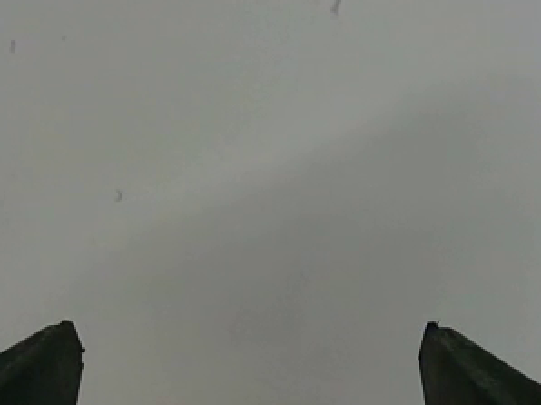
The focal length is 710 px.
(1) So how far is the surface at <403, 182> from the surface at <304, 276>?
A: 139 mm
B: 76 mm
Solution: B
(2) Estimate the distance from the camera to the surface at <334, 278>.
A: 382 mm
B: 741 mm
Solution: A
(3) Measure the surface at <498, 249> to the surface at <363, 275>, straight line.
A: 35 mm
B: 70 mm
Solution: B
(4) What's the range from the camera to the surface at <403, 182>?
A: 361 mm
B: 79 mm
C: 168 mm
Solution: A
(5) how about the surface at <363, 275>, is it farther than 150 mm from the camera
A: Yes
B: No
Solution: A
